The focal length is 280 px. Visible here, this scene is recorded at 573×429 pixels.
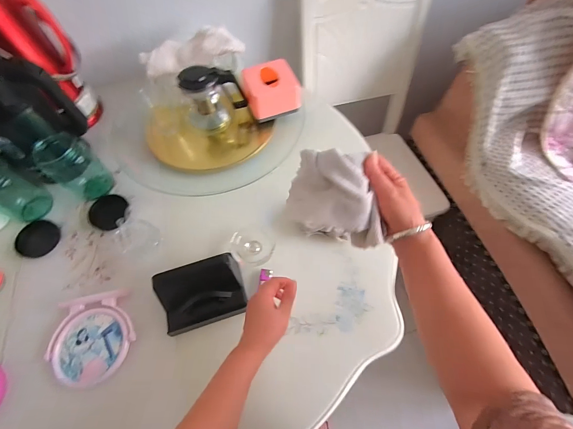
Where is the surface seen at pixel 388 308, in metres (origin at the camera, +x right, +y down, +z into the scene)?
(0.184, 0.169, 0.504)

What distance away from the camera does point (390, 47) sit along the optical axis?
891 millimetres

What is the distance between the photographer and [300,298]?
51.5 cm

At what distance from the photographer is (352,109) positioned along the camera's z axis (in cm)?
108.4

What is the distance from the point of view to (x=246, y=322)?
384 mm

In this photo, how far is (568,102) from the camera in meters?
0.791

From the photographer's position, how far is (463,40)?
0.847 meters

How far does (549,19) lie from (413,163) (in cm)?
49.8

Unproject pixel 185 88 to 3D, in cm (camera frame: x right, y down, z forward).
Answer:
(-21.4, -26.7, 59.4)

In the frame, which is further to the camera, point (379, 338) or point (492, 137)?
point (492, 137)

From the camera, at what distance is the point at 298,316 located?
499mm

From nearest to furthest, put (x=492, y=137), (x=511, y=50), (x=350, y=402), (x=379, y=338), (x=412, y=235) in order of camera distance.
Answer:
(x=412, y=235), (x=379, y=338), (x=511, y=50), (x=492, y=137), (x=350, y=402)

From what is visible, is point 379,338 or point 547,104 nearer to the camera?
point 379,338

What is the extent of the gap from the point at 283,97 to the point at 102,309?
57.7cm

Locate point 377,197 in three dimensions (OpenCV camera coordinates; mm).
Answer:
(106, -20, 328)

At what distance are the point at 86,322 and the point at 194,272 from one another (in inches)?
8.38

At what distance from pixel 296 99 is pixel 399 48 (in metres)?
0.480

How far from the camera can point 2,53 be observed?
530 mm

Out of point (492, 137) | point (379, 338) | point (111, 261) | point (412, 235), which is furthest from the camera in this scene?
point (492, 137)

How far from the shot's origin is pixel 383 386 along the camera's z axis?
1.018 m

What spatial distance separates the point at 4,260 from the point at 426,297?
787 millimetres

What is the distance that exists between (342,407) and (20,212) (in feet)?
3.788

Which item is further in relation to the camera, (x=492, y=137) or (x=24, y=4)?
(x=492, y=137)
